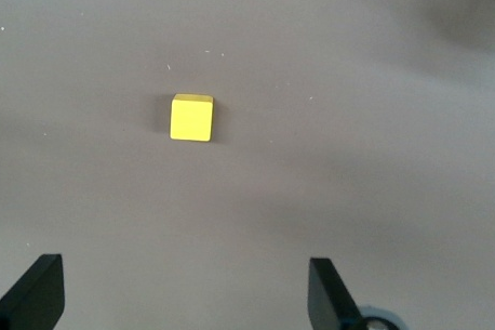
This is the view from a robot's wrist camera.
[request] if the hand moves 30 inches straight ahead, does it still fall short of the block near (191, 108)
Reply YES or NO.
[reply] NO
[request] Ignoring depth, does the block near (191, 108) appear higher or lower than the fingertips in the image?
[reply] In the image, the block near (191, 108) appears higher than the fingertips.
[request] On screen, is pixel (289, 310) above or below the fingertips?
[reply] Pixel (289, 310) appears below the fingertips in the 2D image.
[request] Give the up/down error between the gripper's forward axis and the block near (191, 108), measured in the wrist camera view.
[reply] That's 1.1 inches up, gripper frame.
